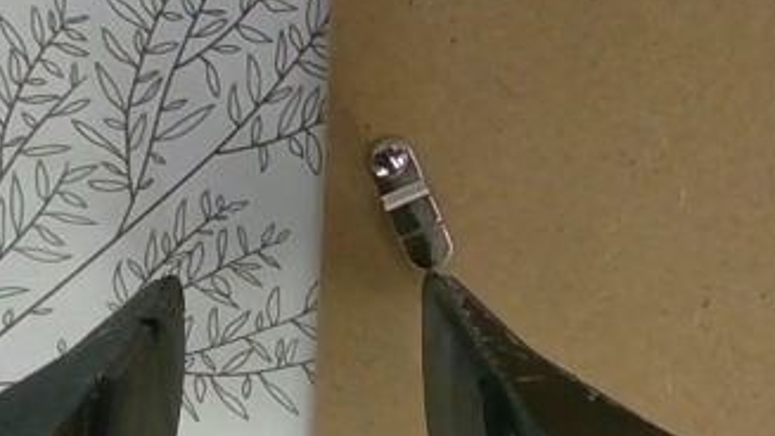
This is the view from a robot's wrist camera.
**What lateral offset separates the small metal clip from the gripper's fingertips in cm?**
1.8 centimetres right

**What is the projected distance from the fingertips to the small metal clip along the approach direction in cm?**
1.3 centimetres

